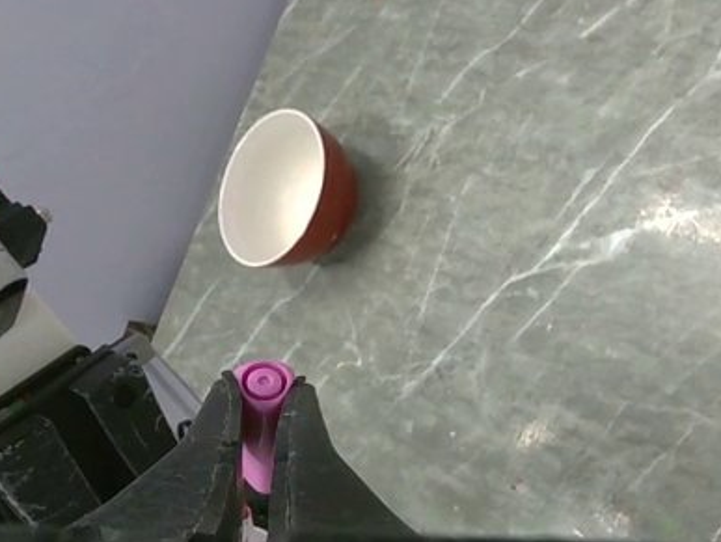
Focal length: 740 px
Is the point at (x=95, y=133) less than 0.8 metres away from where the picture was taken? yes
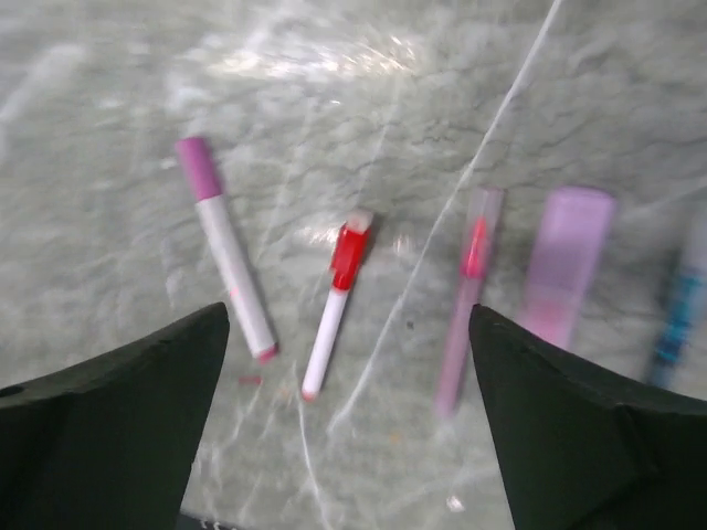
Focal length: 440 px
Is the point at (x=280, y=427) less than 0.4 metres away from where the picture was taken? yes
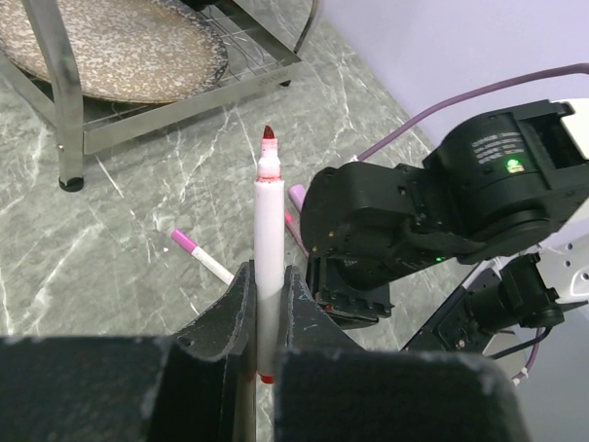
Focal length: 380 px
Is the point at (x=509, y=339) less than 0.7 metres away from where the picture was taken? yes
